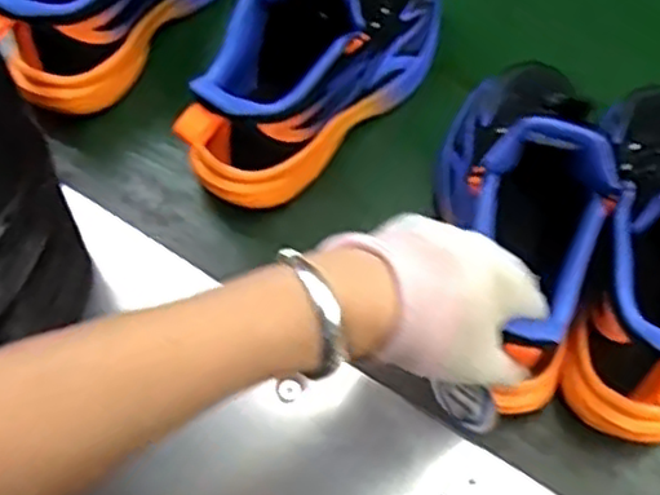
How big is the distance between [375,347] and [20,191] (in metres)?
0.193

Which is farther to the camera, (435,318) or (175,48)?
(175,48)

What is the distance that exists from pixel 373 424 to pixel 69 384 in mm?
247

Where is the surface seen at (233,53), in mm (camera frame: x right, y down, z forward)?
(-61, -123, 505)

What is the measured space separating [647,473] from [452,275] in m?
0.215

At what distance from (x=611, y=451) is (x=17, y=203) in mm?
364

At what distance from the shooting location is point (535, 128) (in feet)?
1.362

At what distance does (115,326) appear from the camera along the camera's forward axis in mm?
305

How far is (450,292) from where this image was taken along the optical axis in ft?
1.155

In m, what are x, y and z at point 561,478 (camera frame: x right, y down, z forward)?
(0.138, 0.137, 0.472)

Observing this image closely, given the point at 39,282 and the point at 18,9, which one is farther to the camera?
the point at 18,9

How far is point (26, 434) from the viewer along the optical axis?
0.274 m

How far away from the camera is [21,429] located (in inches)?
10.75

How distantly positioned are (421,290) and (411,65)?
0.940 ft

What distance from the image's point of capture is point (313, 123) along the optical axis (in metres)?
0.522

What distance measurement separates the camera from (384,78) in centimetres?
56.5

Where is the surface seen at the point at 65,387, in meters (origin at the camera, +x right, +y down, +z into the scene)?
(-0.091, 0.048, 0.281)

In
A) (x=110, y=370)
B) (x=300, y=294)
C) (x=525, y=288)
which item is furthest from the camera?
(x=525, y=288)

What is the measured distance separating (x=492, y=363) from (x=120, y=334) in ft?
0.609

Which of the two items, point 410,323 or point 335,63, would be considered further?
point 335,63

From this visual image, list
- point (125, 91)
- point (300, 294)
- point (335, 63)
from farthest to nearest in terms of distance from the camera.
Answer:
point (125, 91)
point (335, 63)
point (300, 294)

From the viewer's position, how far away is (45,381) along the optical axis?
279 millimetres

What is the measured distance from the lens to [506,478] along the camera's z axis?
46.5 cm
